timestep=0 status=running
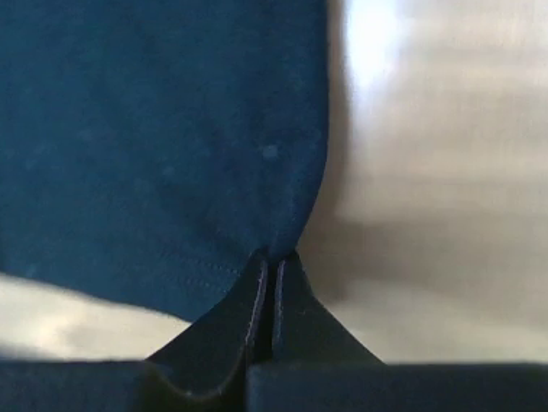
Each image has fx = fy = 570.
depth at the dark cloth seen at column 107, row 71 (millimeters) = 150
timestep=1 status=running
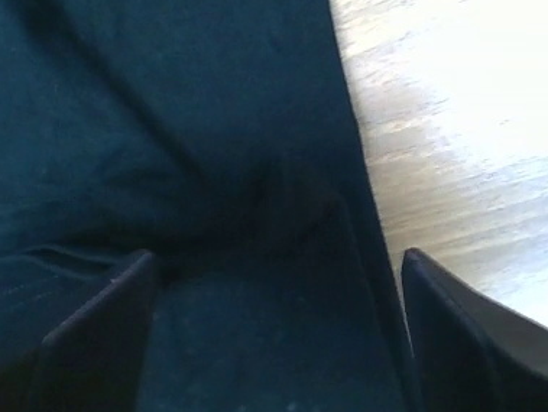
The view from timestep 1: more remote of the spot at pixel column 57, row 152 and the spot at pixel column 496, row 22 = spot at pixel column 57, row 152
